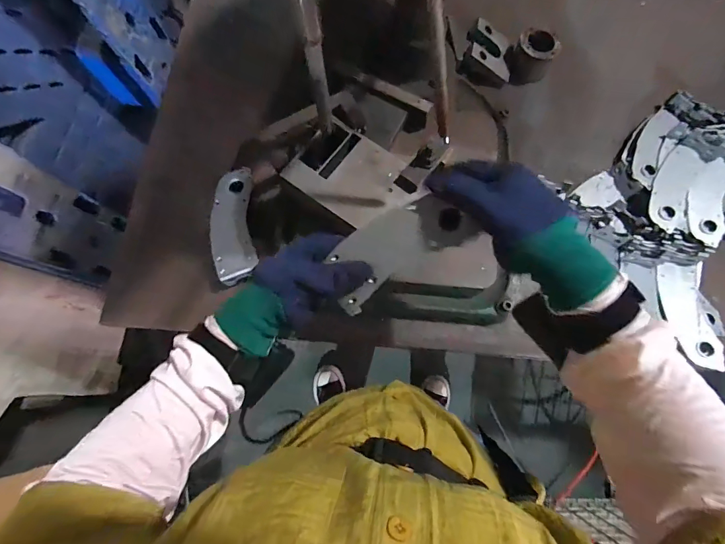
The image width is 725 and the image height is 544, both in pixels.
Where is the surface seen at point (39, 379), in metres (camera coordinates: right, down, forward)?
(-0.705, 0.233, 0.947)

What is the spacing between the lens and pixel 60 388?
3.336 feet

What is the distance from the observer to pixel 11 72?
28.28 inches

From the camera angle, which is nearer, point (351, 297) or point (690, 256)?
point (351, 297)

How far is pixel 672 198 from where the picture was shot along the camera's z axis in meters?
0.62

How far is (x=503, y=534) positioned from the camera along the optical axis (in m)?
0.22

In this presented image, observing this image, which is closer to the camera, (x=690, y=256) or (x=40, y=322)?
(x=690, y=256)

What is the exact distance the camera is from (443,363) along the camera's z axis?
1.34m

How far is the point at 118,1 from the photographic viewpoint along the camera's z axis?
2.477 ft

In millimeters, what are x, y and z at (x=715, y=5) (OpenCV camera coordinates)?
(680, -513, 675)

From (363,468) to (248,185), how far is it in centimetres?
50.1

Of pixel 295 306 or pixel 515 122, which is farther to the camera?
pixel 515 122

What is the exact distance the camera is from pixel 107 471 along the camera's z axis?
0.33m

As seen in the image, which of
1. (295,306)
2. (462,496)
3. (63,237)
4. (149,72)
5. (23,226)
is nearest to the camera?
(462,496)

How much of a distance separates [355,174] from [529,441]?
3.888 feet

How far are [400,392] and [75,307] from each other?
0.95 meters

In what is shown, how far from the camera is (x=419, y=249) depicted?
1.264 ft

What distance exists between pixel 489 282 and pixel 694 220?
0.38 m

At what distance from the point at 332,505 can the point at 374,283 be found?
0.666 feet

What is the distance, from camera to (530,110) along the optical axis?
679mm

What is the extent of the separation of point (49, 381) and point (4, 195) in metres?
0.54

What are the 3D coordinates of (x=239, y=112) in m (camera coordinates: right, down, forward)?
(-0.218, -0.288, 0.713)

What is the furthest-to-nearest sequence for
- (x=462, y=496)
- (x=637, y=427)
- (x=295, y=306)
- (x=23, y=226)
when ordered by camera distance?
(x=23, y=226) > (x=295, y=306) > (x=637, y=427) > (x=462, y=496)
